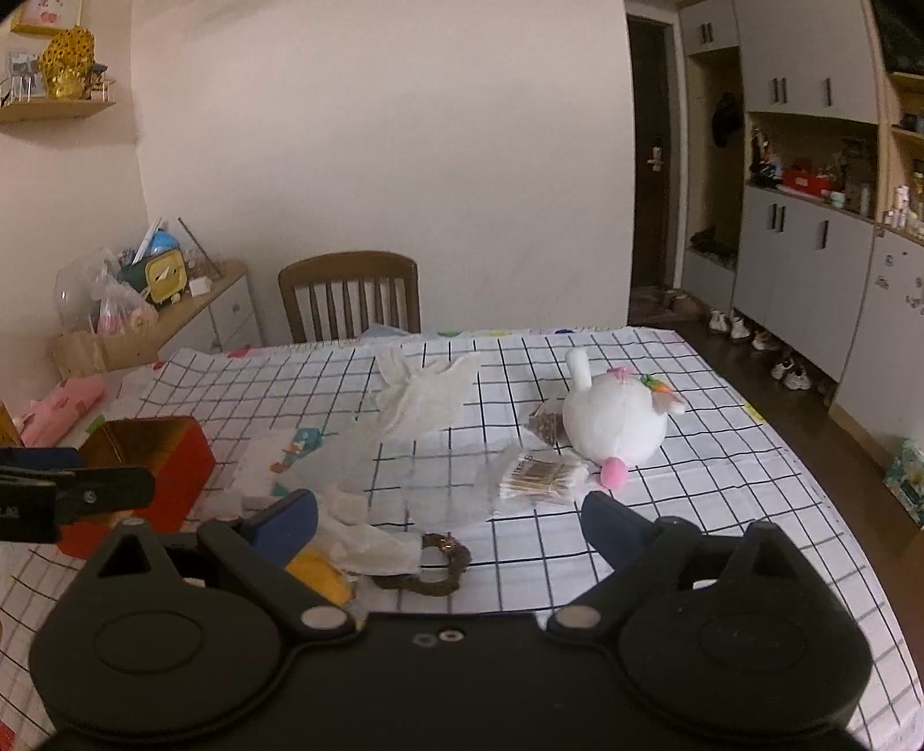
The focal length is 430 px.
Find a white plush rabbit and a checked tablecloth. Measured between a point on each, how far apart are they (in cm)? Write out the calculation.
White plush rabbit: at (615, 419), depth ~ 37.5 cm
Checked tablecloth: at (714, 483), depth ~ 36.8 cm
Offset across the image ~ 13.1 cm
Depth offset = 37.5 - 36.8 = 0.7 cm
Distance = sqrt(offset across the image**2 + depth offset**2) = sqrt(13.1**2 + 0.7**2) = 13.1 cm
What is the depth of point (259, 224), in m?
1.184
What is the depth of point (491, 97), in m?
1.043
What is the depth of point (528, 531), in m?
0.352
